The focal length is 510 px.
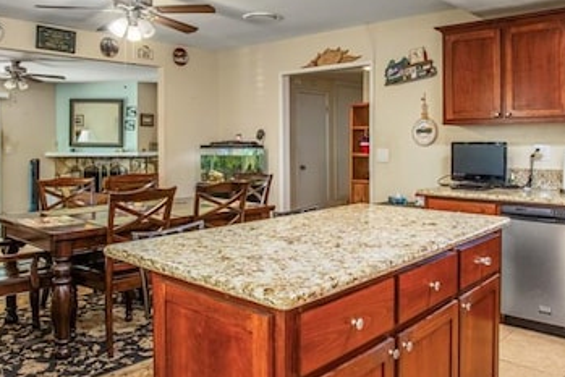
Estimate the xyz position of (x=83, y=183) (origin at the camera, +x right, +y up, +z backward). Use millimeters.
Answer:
(-1646, 47, -4347)

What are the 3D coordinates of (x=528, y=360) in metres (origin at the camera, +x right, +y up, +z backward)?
(1.41, -0.98, -2.84)

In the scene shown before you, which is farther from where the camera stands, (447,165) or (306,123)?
(306,123)

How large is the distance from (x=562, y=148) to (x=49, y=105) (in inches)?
342

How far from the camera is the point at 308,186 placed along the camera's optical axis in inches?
266

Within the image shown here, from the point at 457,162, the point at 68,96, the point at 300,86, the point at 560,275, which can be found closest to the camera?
the point at 560,275

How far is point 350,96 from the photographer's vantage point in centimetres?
751

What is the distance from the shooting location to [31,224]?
318cm

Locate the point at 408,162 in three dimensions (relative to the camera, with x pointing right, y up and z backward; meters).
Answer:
(1.12, 0.23, -4.41)

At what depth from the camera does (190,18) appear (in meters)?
4.47

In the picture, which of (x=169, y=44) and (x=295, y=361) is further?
(x=169, y=44)

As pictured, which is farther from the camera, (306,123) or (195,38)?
(306,123)

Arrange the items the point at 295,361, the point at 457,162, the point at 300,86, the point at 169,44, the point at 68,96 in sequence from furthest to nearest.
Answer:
the point at 68,96 → the point at 300,86 → the point at 169,44 → the point at 457,162 → the point at 295,361

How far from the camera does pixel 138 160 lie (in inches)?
349

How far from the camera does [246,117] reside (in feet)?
19.0

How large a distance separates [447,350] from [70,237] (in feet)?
6.91

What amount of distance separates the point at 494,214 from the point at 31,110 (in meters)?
8.51

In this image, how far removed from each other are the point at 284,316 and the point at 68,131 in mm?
9255

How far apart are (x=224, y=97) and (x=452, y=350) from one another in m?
4.68

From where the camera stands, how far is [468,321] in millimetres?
1977

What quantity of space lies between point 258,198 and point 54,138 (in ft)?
21.6

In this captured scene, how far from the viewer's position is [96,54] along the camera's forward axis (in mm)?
5029

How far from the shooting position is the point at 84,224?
3158 millimetres
